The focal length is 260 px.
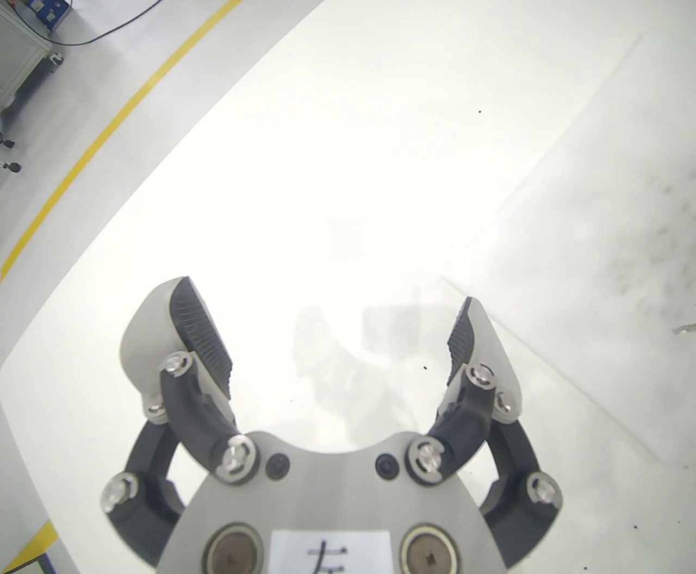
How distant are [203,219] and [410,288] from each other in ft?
0.640

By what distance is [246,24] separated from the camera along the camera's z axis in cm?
133.8

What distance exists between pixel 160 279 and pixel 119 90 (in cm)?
211.0

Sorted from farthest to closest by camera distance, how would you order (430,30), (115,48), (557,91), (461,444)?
(115,48), (430,30), (557,91), (461,444)

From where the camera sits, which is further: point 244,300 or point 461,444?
point 244,300

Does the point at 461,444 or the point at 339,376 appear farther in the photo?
the point at 339,376

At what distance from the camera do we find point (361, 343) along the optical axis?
19.8 cm

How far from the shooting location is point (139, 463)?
6.8cm

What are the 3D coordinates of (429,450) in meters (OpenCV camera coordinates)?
(0.023, 0.042, 0.065)

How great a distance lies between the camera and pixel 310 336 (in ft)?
0.675

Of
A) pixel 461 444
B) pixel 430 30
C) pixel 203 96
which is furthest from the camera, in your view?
pixel 203 96

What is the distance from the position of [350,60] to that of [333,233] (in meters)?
0.168

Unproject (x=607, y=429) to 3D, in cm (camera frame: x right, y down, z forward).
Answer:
(18.0, 9.5, 15.8)

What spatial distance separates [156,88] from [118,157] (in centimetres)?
45.9

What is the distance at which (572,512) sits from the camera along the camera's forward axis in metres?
0.156

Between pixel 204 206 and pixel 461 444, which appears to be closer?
pixel 461 444

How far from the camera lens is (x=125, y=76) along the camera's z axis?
4.895 feet

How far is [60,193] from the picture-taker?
1.446m

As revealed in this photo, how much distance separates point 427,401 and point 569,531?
0.130 m

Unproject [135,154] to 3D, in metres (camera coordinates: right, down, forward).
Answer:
(-1.119, -0.731, 1.360)

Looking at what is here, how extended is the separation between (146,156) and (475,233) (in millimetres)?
1744

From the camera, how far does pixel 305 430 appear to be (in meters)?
0.198

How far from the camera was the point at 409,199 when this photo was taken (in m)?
0.204
